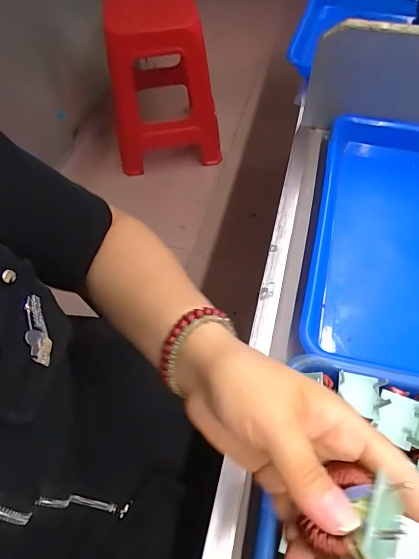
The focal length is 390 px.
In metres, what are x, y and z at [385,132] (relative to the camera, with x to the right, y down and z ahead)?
(0.217, -0.180, 0.477)

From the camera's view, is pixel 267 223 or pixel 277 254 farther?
pixel 267 223

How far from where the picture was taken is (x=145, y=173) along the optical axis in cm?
145.5

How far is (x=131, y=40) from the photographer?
4.043ft

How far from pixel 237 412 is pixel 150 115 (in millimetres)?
1687

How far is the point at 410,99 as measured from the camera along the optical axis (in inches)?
18.08

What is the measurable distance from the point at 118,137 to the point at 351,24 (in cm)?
111.9

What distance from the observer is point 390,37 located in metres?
0.40

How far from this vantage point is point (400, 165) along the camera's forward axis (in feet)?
1.57

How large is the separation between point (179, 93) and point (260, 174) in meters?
0.47

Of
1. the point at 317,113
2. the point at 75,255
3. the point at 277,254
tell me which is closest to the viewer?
the point at 75,255

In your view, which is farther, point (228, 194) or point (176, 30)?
point (228, 194)

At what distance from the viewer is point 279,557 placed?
0.786ft

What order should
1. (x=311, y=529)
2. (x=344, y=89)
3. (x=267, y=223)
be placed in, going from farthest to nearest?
1. (x=267, y=223)
2. (x=344, y=89)
3. (x=311, y=529)

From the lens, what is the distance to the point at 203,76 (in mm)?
1287

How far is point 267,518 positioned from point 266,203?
3.931 feet

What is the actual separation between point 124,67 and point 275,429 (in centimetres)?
137.7

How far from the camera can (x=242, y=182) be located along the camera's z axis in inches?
55.36

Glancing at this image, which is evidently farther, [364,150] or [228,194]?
[228,194]

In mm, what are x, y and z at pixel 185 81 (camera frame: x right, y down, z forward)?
(-89, -732, 1453)

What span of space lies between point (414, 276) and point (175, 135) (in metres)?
1.15

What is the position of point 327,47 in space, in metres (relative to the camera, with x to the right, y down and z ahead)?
(0.132, -0.260, 0.438)

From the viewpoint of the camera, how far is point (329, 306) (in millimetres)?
373
